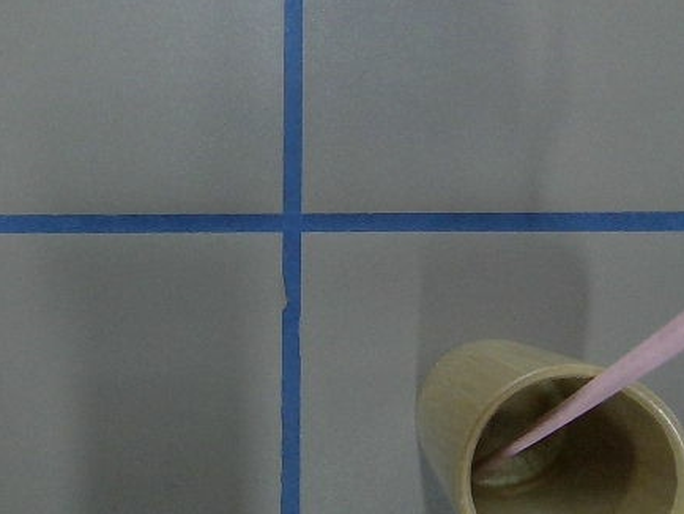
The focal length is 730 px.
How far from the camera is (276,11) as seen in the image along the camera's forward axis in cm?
39.0

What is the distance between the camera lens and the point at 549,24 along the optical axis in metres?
0.392

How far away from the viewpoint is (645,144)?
392 millimetres

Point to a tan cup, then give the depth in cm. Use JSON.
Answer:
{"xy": [568, 508], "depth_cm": 33.1}

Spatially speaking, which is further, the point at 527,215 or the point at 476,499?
the point at 527,215

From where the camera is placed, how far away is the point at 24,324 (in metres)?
0.387

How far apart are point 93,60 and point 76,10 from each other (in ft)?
0.099

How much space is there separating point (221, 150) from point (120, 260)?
81 millimetres

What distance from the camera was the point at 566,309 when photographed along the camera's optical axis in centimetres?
39.1

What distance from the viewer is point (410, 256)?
0.390 m

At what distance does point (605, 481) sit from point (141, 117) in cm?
28.8

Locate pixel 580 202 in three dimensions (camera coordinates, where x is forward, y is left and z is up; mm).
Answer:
(391, -126, 29)

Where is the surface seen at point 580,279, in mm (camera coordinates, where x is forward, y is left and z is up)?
(391, -125, -12)

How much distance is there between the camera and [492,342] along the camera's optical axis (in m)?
0.371

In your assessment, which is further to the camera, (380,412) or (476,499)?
(380,412)

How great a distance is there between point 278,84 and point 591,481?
0.812ft

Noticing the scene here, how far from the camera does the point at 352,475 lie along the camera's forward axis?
389 millimetres
